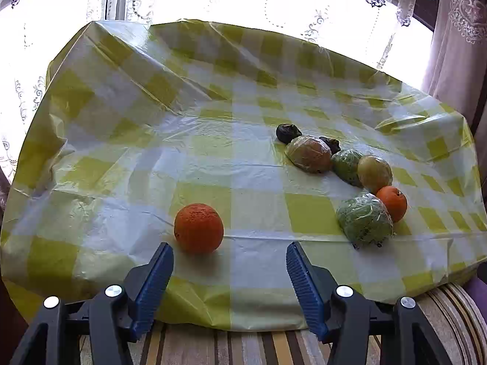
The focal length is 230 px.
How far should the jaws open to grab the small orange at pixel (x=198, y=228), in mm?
Approx. 36 mm.
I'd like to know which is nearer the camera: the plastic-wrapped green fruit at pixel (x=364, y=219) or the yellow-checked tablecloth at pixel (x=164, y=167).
The plastic-wrapped green fruit.
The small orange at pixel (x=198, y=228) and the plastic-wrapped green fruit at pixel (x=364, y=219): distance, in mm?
Approx. 151 mm.
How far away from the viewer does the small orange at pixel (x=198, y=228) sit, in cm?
Approx. 15.2 cm.
